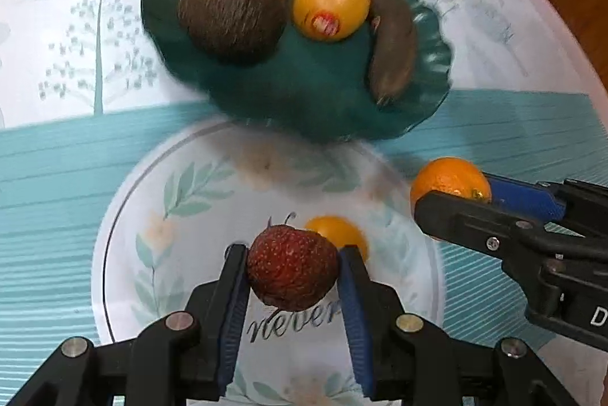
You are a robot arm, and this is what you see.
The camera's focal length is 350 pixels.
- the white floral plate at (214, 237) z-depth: 18 cm
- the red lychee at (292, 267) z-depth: 11 cm
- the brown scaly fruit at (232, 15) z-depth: 18 cm
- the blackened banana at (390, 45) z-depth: 23 cm
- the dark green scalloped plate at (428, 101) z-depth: 23 cm
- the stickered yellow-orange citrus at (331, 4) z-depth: 22 cm
